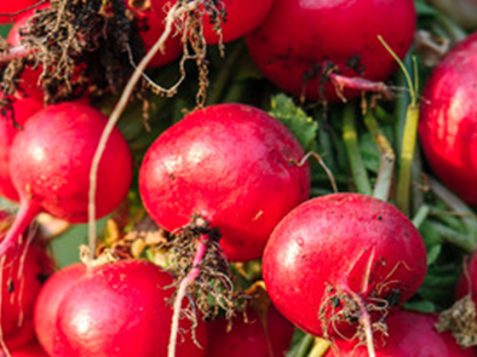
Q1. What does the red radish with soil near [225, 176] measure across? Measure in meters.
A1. Maybe 0.03 meters.

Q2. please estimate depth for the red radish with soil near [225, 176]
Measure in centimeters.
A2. About 30 centimeters from the camera.

